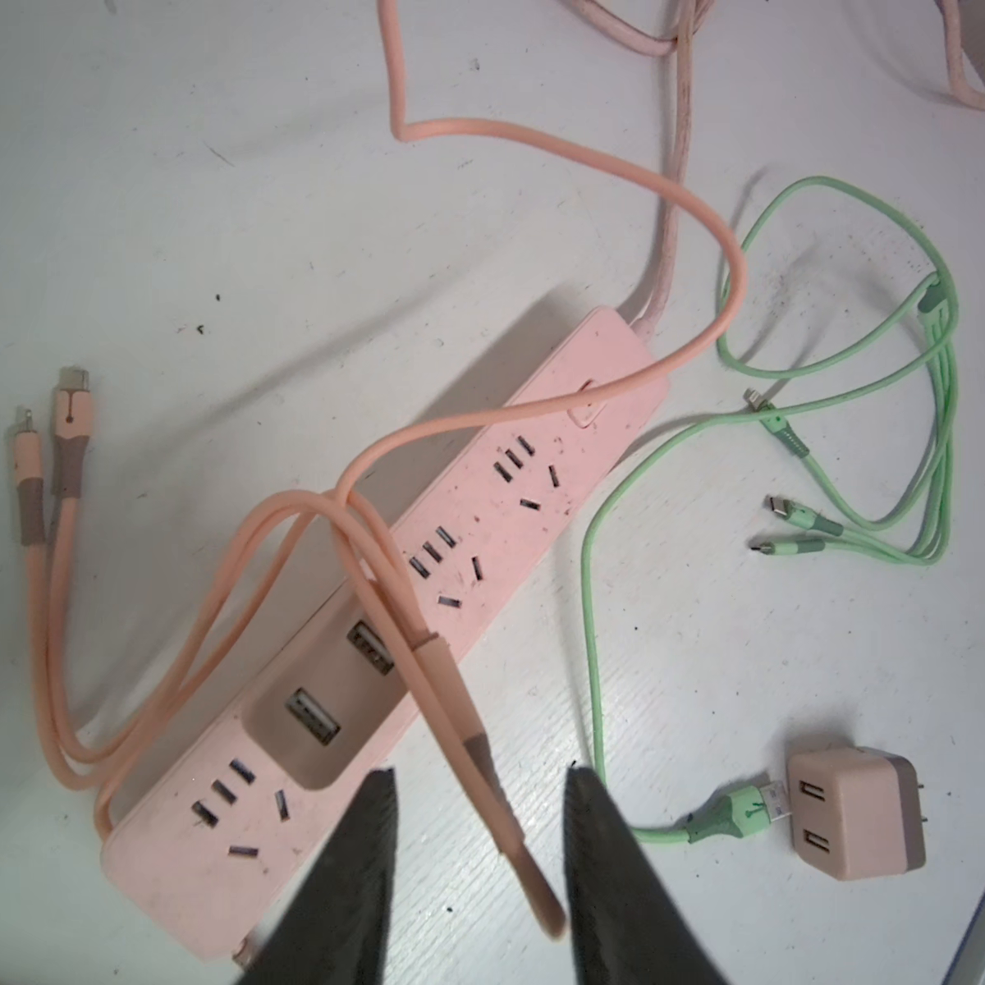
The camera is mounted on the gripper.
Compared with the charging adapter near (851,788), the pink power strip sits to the left in the photo.
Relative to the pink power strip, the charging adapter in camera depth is farther.
